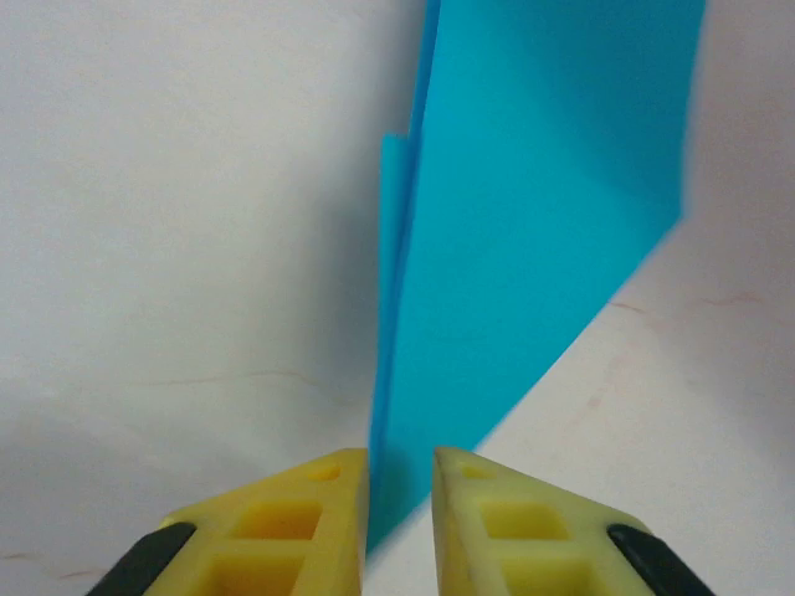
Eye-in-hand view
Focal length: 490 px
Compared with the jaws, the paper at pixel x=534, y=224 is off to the right.
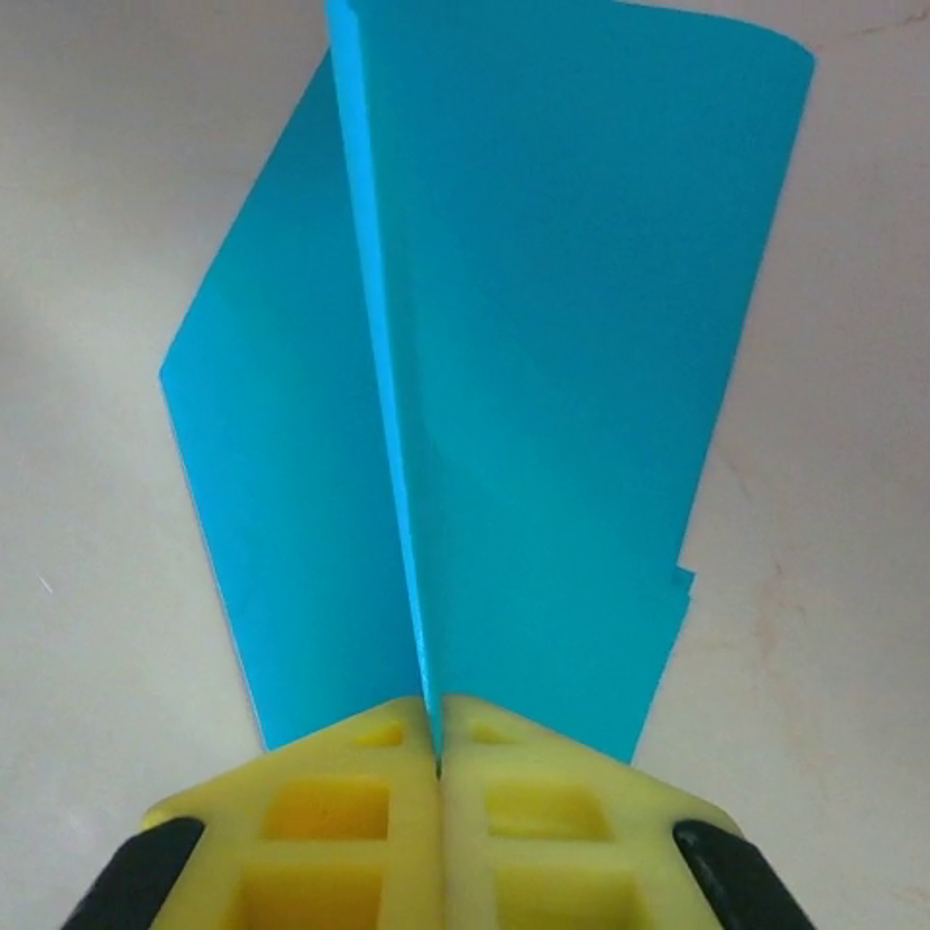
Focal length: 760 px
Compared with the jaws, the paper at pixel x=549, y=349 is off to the right.
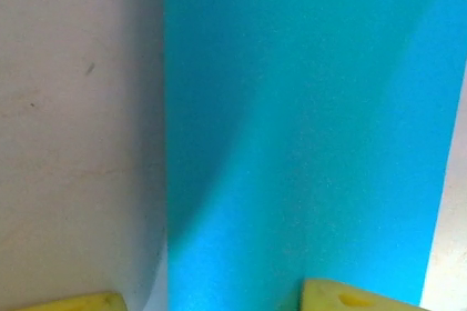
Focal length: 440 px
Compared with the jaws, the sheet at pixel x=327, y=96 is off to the right.
